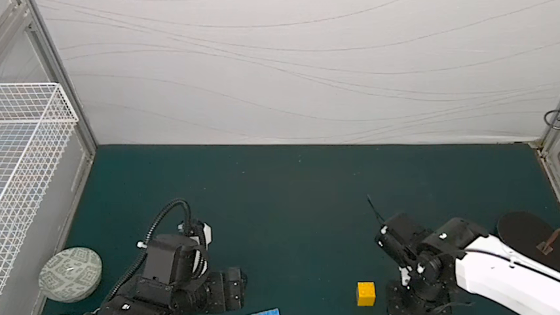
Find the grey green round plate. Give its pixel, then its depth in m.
(68, 275), 0.977 m
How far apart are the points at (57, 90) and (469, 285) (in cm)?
68.3
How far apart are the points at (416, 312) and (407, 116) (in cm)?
60.7
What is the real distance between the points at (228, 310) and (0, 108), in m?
0.515
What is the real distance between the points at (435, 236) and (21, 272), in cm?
81.2
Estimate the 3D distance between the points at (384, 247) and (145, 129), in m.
0.779
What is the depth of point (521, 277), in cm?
53.7
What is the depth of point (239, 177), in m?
1.203
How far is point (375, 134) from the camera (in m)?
1.232
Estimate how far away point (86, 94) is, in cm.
114.4
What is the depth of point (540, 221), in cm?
106.3
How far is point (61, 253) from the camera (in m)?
0.967
